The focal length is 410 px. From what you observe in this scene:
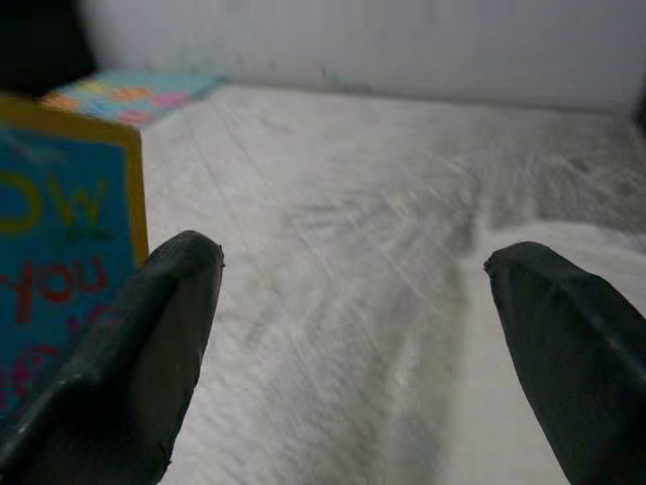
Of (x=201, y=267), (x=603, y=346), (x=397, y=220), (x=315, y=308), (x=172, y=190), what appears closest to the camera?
(x=603, y=346)

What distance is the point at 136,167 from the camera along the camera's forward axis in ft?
0.872

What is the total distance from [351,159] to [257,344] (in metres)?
0.532

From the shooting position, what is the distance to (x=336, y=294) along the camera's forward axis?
0.597 metres

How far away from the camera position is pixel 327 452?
41.9 cm

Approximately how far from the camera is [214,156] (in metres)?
0.974

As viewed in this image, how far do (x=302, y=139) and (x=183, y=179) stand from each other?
307 millimetres

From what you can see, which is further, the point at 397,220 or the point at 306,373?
the point at 397,220

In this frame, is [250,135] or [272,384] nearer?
[272,384]

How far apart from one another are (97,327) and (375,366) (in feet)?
1.539

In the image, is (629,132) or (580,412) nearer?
(580,412)

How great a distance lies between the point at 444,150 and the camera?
94.2cm

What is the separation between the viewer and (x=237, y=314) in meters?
0.572

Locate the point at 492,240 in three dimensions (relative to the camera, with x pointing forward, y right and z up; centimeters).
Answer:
(55.7, 22.8, -0.1)

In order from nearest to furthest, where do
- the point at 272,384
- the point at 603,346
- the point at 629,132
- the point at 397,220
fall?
the point at 603,346
the point at 272,384
the point at 397,220
the point at 629,132

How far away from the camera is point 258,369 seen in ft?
1.637

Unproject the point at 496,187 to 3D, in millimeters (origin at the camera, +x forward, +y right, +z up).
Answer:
(809, 339, 104)

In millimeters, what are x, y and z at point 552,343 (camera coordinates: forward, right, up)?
(77, 43, -19)

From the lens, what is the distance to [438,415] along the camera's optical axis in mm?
448

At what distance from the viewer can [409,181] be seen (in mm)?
844

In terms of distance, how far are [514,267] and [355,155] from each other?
34.50 inches

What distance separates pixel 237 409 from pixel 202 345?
1.346 feet

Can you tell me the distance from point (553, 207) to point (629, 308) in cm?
77.7
